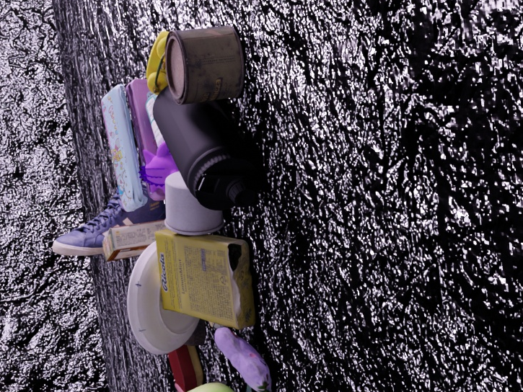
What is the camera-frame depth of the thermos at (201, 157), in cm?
82.4
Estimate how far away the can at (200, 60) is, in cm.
80.4
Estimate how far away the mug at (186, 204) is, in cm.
94.0
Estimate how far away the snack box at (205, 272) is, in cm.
92.1
